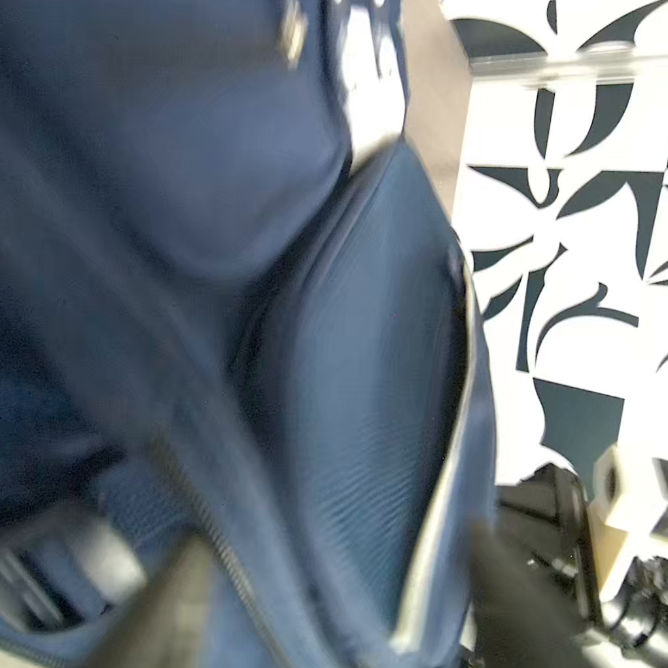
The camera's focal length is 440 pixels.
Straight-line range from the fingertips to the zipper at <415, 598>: 8 cm.
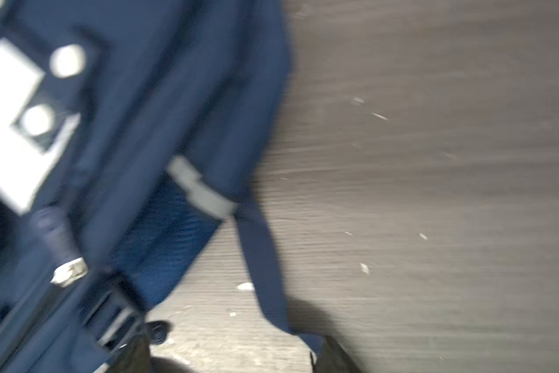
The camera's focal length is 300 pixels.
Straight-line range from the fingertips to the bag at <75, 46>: 15 cm.
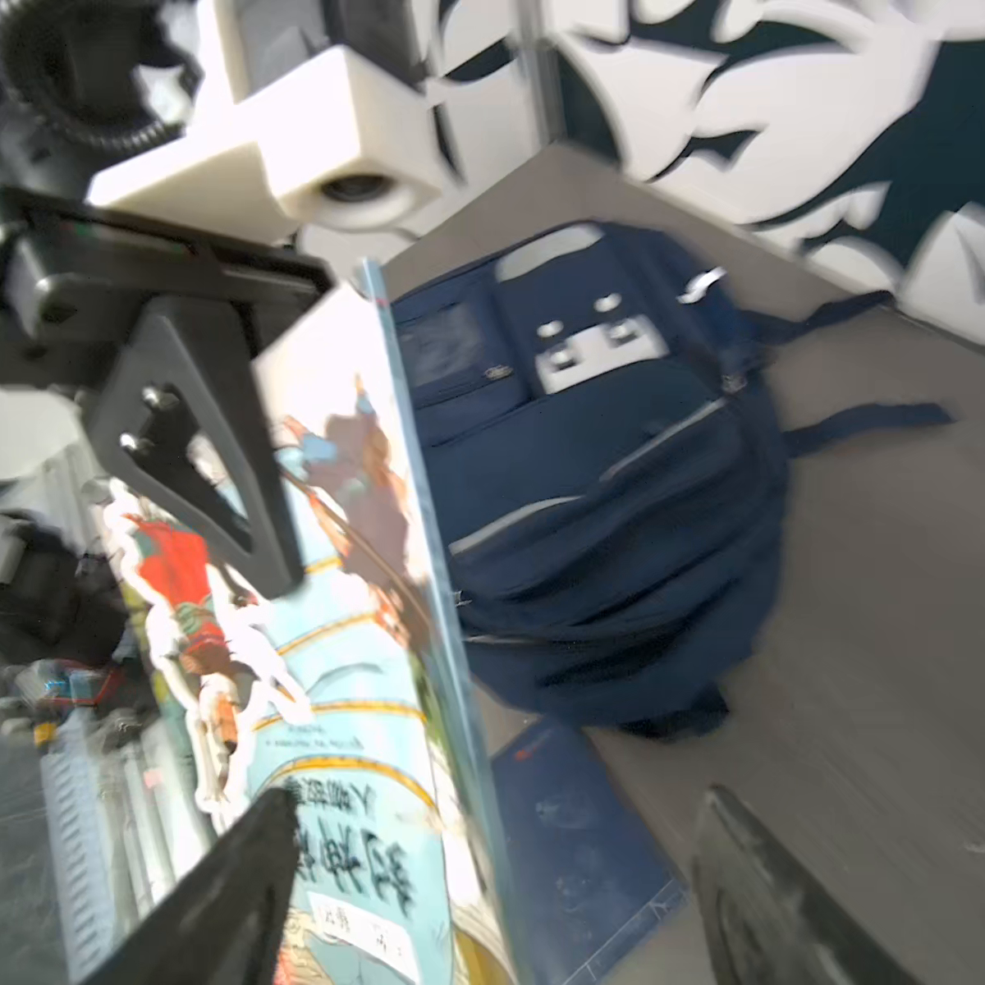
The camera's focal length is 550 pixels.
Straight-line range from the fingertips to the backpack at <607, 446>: 36 cm.
